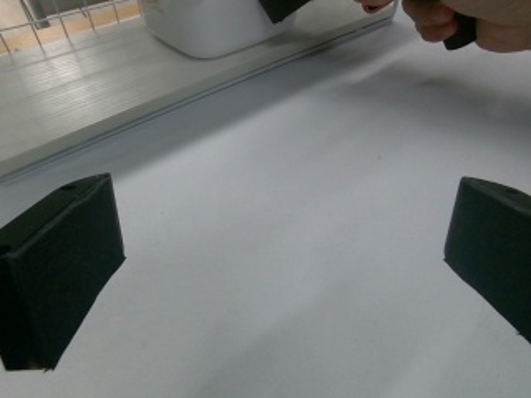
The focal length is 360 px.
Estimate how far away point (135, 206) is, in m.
0.205
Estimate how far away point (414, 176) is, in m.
0.219
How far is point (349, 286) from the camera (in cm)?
16.8
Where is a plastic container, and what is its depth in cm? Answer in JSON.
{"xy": [208, 29], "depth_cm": 27.2}
